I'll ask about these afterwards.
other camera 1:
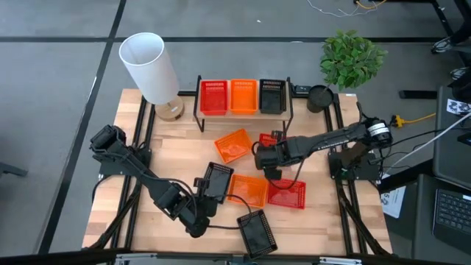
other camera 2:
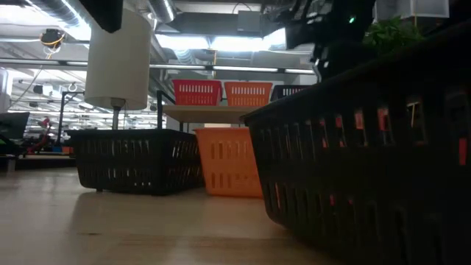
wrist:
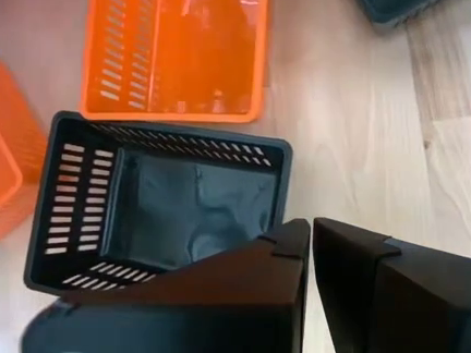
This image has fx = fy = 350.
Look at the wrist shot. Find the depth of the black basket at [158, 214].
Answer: It's 10.8 in away.
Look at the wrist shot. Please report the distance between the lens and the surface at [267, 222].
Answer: Approximately 9.8 in.
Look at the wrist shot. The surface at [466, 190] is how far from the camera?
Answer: The depth is 8.6 in.
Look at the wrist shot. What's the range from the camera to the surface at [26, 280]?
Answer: Estimated at 9.3 in.
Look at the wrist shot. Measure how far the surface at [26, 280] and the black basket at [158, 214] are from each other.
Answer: Roughly 3.6 in.
